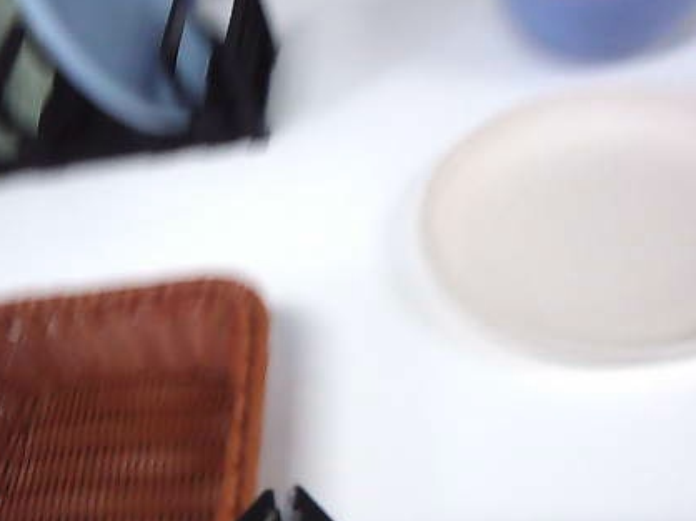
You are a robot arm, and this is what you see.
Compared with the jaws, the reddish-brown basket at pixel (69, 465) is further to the left in the image.
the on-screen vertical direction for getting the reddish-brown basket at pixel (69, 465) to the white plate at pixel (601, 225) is up
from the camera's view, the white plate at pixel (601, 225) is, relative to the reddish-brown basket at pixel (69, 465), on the right.
